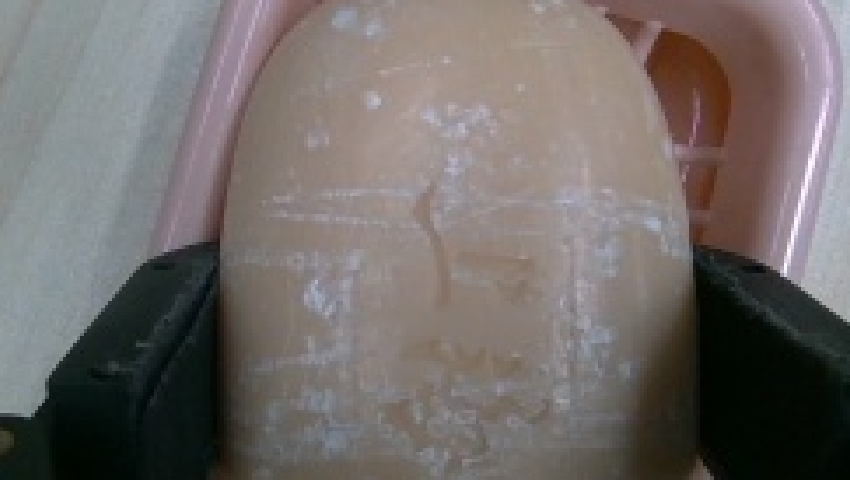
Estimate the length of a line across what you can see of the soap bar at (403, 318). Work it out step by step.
Physical span: about 5.2 cm
Opposite edges: (222, 318), (694, 318)
Span in the image = 694 - 222 = 472 px
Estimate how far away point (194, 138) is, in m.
0.099
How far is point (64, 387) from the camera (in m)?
0.065
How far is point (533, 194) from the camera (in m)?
0.077
